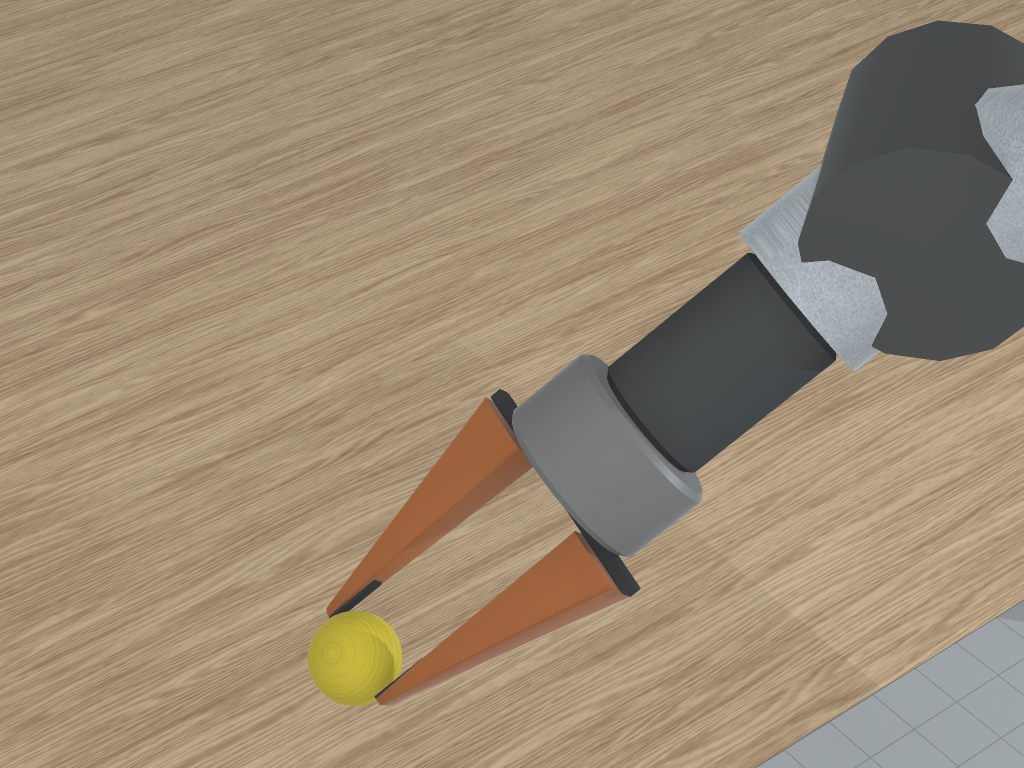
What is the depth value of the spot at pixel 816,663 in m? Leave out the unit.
2.27

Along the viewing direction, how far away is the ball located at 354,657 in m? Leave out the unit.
0.74

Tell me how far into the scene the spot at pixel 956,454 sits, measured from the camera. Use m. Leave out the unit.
2.58

